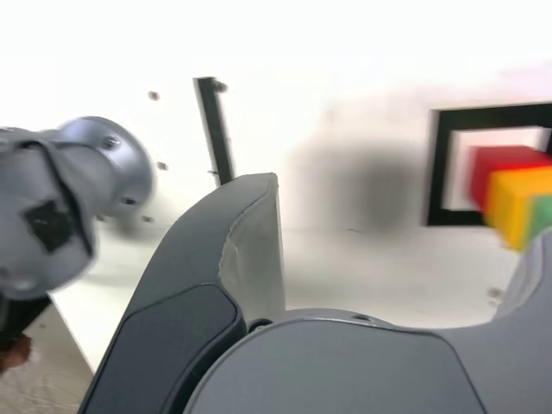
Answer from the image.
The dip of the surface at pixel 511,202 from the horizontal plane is 87°.
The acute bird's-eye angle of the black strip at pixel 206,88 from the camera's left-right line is 83°.
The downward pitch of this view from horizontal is 59°.
